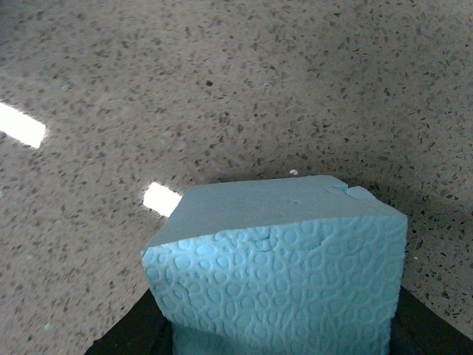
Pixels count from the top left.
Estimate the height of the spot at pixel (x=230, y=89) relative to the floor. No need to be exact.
0 cm
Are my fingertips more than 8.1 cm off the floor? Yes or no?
no
